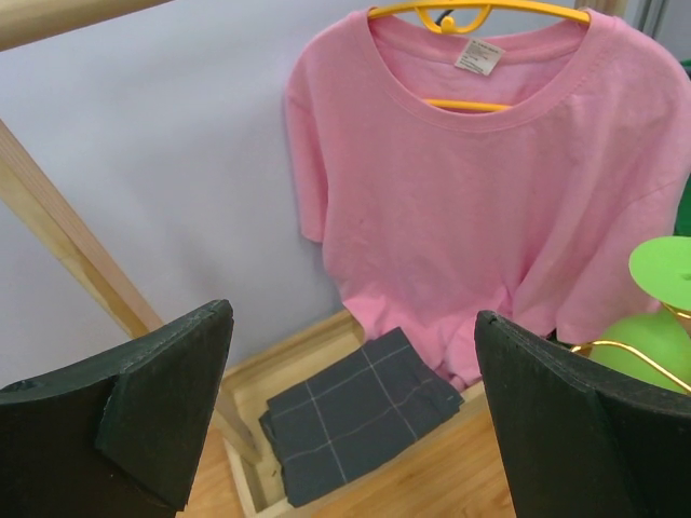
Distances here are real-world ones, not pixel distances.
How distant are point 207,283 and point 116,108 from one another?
0.25 metres

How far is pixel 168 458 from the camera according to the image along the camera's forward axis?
103 millimetres

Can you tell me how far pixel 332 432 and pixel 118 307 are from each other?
33.1 cm

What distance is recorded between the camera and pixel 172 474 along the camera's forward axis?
0.346ft

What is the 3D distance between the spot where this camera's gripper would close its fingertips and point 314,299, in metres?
0.56

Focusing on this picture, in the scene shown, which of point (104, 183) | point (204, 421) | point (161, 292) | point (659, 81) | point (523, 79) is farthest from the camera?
point (161, 292)

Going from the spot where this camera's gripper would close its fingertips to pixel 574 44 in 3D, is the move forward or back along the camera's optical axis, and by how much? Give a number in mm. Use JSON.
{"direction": "forward", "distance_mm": 171}

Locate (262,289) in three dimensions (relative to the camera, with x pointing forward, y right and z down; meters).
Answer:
(0.645, -0.136, 0.041)

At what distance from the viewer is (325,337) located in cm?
70.2

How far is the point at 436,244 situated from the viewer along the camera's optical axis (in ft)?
1.80

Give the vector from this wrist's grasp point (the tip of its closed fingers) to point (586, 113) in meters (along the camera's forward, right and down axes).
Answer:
(0.189, 0.191, -0.139)

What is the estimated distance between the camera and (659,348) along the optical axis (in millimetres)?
335

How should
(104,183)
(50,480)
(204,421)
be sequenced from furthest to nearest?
(104,183) → (204,421) → (50,480)

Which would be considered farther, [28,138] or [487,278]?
[487,278]

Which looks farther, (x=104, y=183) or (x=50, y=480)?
(x=104, y=183)

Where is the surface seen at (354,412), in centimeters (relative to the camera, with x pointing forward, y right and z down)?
(57.5, 0.3, 20.5)

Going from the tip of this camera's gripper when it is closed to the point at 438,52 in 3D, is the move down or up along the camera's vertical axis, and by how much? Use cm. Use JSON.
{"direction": "up", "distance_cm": 20.7}

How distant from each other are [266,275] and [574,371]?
0.57m

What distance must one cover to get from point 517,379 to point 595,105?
31.0cm

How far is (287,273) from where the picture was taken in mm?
650

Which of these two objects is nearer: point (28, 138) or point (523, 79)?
point (523, 79)

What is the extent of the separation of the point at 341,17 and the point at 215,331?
44.8 cm

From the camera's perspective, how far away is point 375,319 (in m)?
0.69

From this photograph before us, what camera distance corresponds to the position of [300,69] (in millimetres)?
445

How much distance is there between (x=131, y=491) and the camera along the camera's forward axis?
8.6 cm

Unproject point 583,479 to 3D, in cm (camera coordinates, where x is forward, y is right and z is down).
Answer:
(7.8, 4.3, 4.1)

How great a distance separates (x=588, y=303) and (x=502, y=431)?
378 millimetres
